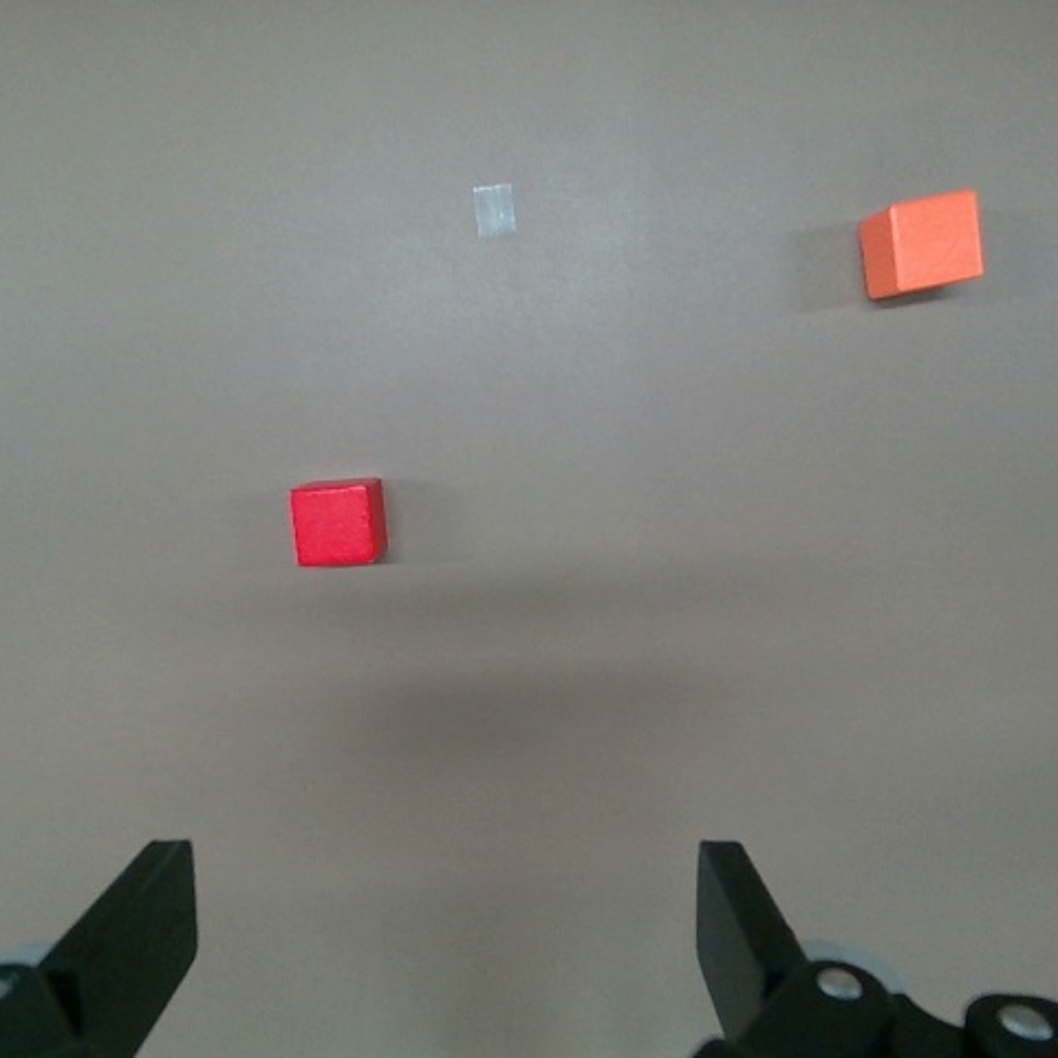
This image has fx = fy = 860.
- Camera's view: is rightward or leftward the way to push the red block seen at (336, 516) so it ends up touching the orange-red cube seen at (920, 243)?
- Rightward
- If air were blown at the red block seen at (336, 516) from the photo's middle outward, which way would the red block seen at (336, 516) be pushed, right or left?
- Left
